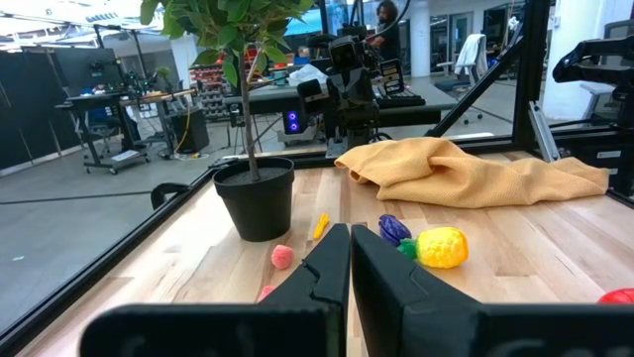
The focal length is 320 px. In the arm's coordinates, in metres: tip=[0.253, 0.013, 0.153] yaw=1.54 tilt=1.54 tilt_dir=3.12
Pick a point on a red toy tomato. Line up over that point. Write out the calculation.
Red toy tomato: at (619, 297)
Going straight down, the gripper lands: below the picture
Error right in the picture ~ 0.251 m
Error up in the picture ~ 0.145 m
Picture right, in the arm's axes = (cos(yaw), sin(yaw)) = (cos(1.54), sin(1.54)) = (0.031, 1.000)
Picture up, in the arm's axes = (-sin(yaw), cos(yaw)) = (-1.000, 0.031)
Move = error right * picture right + error up * picture up = 0.251 * (0.031, 1.000) + 0.145 * (-1.000, 0.031) = (-0.137, 0.255) m
New position = tip + move = (0.253, 0.013) + (-0.137, 0.255) = (0.116, 0.268) m
Length of the move = sqrt((-0.137)**2 + 0.255**2) = 0.289 m
Lined up before the move (within 0.02 m)? 0.289 >= 0.02, so no
